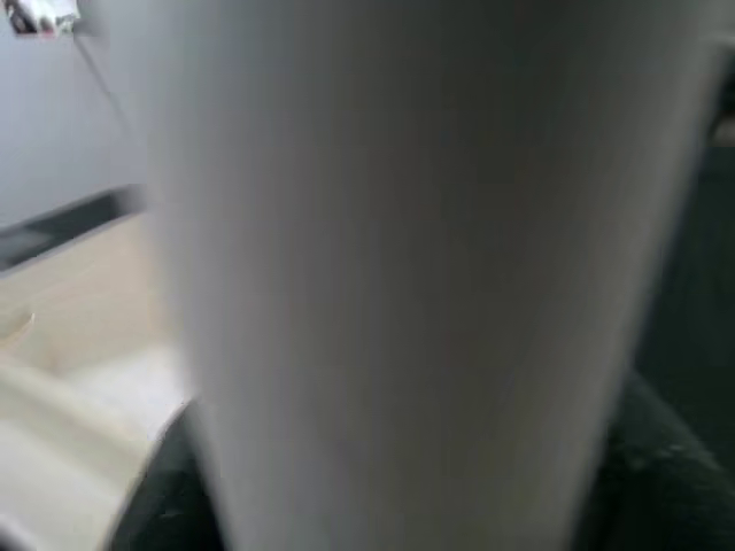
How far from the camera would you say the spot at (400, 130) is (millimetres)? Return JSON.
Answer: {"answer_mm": 45}
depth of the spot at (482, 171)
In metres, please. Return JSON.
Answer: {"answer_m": 0.05}
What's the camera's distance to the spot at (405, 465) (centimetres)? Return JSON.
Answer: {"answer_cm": 6}
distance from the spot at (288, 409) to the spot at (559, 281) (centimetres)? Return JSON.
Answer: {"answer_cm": 4}
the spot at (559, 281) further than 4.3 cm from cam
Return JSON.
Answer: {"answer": true}
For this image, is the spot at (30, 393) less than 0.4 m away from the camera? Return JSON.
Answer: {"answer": true}
